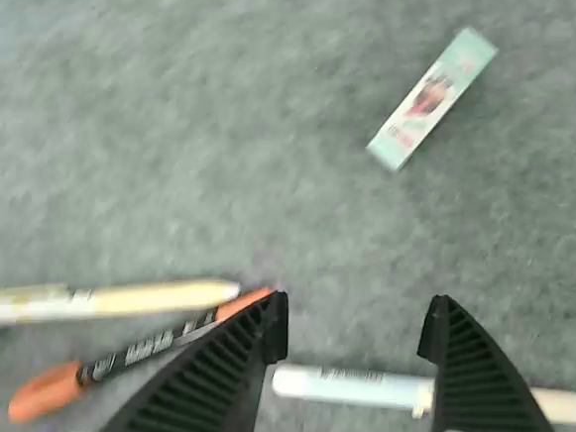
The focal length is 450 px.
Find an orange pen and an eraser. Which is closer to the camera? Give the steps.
Orange pen: pixel (54, 389), depth ≈ 20.9 cm
Eraser: pixel (470, 51), depth ≈ 17.4 cm
Depths: 17.4 < 20.9
Closer to the camera: eraser
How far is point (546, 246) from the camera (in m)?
0.18
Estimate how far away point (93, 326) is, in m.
0.22
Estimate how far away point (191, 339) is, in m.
0.21
